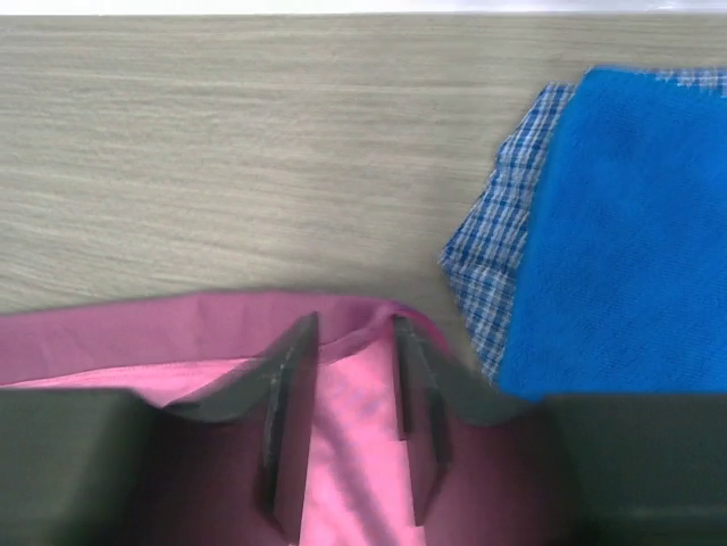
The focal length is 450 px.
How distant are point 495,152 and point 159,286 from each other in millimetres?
198

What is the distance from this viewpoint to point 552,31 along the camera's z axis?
0.660ft

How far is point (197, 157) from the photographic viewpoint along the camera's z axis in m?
0.258

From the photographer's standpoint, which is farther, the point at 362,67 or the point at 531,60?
the point at 362,67

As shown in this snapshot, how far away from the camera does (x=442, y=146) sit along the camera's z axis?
213mm

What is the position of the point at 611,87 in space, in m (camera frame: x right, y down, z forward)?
(0.090, -0.067, 0.160)

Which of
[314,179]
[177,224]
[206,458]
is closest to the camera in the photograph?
[206,458]

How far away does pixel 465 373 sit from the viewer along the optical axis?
9.3cm

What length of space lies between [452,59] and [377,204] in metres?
0.079

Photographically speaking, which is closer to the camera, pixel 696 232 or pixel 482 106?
pixel 696 232

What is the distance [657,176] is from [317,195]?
0.149m

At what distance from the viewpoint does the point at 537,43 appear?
203 mm

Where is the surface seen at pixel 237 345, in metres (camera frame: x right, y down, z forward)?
(-0.069, 0.039, 0.241)

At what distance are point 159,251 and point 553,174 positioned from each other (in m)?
0.215

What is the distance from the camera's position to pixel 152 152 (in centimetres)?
26.9

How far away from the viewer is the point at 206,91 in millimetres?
260

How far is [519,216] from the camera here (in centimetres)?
18.9

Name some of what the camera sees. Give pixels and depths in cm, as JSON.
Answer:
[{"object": "blue checked cloth", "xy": [500, 250], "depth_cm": 19.2}]
